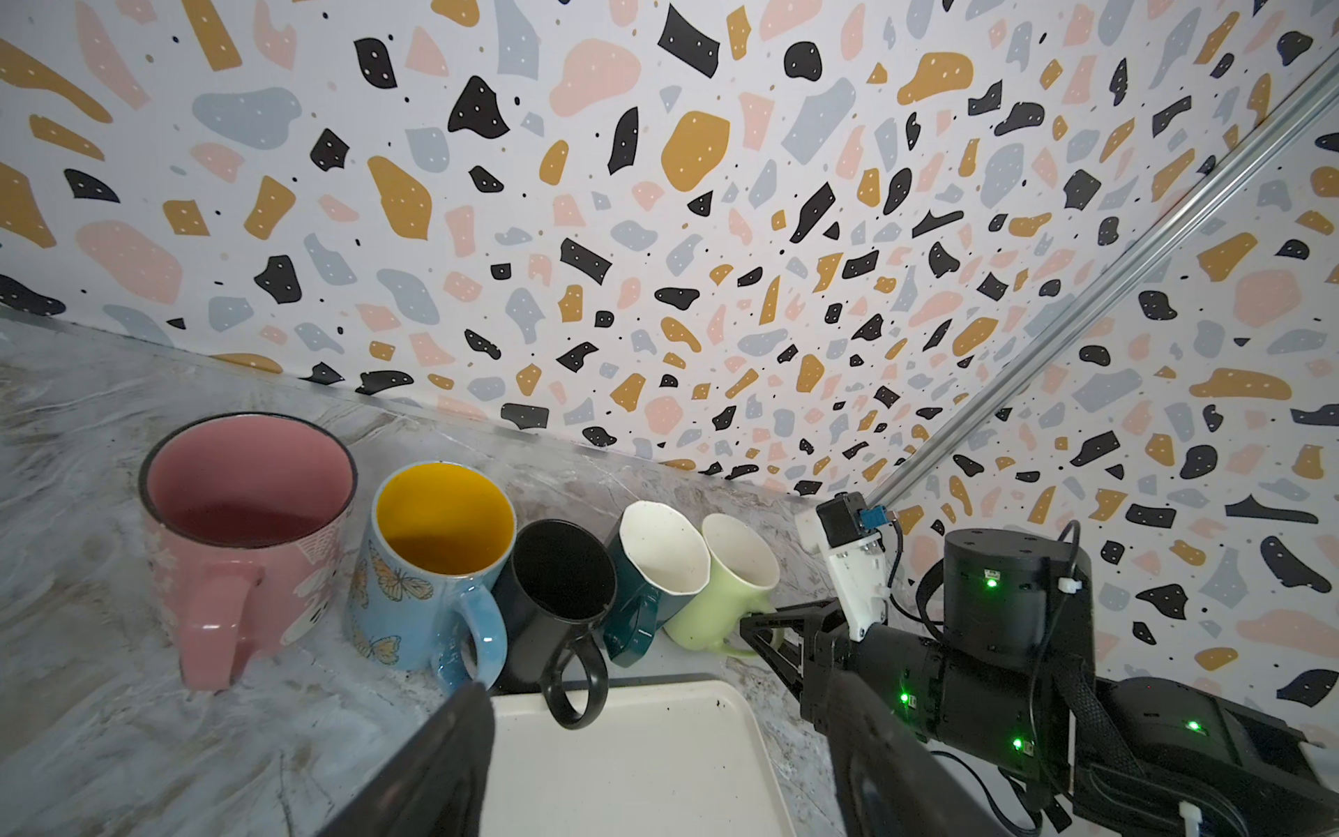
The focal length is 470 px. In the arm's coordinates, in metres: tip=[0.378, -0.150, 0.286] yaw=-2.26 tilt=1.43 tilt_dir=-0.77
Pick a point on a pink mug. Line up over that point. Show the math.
Pink mug: at (248, 480)
Going straight down, the gripper lands: below the image
Offset right in the image: about -0.168 m
Offset up in the image: about 0.168 m
Image right, in the arm's axes = (cos(yaw), sin(yaw)) = (cos(-2.26), sin(-2.26)) = (-0.636, -0.772)
Image up, in the arm's axes = (-sin(yaw), cos(yaw)) = (0.772, -0.636)
Move = offset right * image right + offset up * image up = -0.168 * (-0.636, -0.772) + 0.168 * (0.772, -0.636) = (0.237, 0.023) m
New position = tip + move = (0.378, -0.150) + (0.237, 0.023) = (0.615, -0.127) m
Distance to move = sqrt(0.237^2 + 0.023^2) = 0.238 m
Lined up to begin with (within 0.02 m)? 0.238 >= 0.02, so no
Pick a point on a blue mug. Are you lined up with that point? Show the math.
Blue mug: at (439, 538)
Going straight down, the gripper lands: below the image
Offset right in the image: about -0.060 m
Offset up in the image: about 0.191 m
Image right, in the arm's axes = (cos(yaw), sin(yaw)) = (cos(-2.26), sin(-2.26)) = (-0.636, -0.772)
Image up, in the arm's axes = (-sin(yaw), cos(yaw)) = (0.772, -0.636)
Move = offset right * image right + offset up * image up = -0.060 * (-0.636, -0.772) + 0.191 * (0.772, -0.636) = (0.186, -0.075) m
New position = tip + move = (0.378, -0.150) + (0.186, -0.075) = (0.564, -0.225) m
Distance to move = sqrt(0.186^2 + (-0.075)^2) = 0.201 m
Lined up (within 0.02 m)? 0.201 >= 0.02, so no
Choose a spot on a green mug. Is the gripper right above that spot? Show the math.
Green mug: at (736, 591)
Going straight down, the gripper lands: below the image
Offset right in the image: about 0.172 m
Offset up in the image: about 0.205 m
Image right, in the arm's axes = (cos(yaw), sin(yaw)) = (cos(-2.26), sin(-2.26)) = (-0.636, -0.772)
Image up, in the arm's axes = (-sin(yaw), cos(yaw)) = (0.772, -0.636)
Move = offset right * image right + offset up * image up = 0.172 * (-0.636, -0.772) + 0.205 * (0.772, -0.636) = (0.049, -0.263) m
New position = tip + move = (0.378, -0.150) + (0.049, -0.263) = (0.427, -0.413) m
Distance to move = sqrt(0.049^2 + (-0.263)^2) = 0.268 m
Lined up (within 0.02 m)? 0.268 >= 0.02, so no
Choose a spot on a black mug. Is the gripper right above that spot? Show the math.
Black mug: at (555, 582)
Going straight down, the gripper lands: below the image
Offset right in the image: about 0.033 m
Offset up in the image: about 0.201 m
Image right, in the arm's axes = (cos(yaw), sin(yaw)) = (cos(-2.26), sin(-2.26)) = (-0.636, -0.772)
Image up, in the arm's axes = (-sin(yaw), cos(yaw)) = (0.772, -0.636)
Move = offset right * image right + offset up * image up = 0.033 * (-0.636, -0.772) + 0.201 * (0.772, -0.636) = (0.134, -0.153) m
New position = tip + move = (0.378, -0.150) + (0.134, -0.153) = (0.512, -0.303) m
Distance to move = sqrt(0.134^2 + (-0.153)^2) = 0.203 m
Lined up (within 0.02 m)? 0.203 >= 0.02, so no
